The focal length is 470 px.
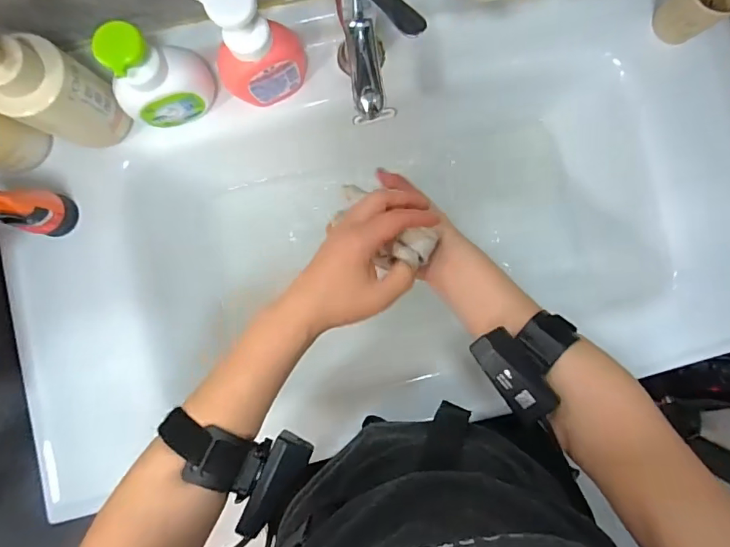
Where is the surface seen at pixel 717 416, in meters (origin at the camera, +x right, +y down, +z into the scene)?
(0.579, 0.234, 0.742)

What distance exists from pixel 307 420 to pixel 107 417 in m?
0.236

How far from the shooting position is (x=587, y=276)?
623 millimetres

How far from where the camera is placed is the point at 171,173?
581 mm

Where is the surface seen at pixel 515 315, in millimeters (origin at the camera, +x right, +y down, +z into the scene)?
(130, 35, 393)

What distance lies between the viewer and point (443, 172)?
65.7 cm

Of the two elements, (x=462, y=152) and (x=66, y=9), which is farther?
(x=462, y=152)

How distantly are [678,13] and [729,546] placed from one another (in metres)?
0.522

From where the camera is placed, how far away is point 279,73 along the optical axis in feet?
1.602

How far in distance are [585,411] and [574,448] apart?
3.6 centimetres

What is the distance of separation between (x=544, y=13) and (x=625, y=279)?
0.349 meters

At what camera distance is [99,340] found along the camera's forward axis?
22.64 inches

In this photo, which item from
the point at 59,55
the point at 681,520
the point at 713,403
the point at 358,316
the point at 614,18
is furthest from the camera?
the point at 713,403

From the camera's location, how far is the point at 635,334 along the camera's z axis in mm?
570

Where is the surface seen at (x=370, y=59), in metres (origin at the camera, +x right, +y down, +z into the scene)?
(0.006, -0.205, 0.433)

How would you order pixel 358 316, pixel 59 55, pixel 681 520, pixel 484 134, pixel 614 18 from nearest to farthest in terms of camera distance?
pixel 681 520 → pixel 358 316 → pixel 59 55 → pixel 614 18 → pixel 484 134

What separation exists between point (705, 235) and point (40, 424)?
795 mm

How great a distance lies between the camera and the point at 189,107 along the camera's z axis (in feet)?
1.674

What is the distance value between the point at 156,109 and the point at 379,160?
0.952 ft

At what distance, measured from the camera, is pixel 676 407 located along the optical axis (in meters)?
0.778

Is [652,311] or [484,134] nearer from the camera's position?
[652,311]

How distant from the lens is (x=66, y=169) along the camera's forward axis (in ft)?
1.798
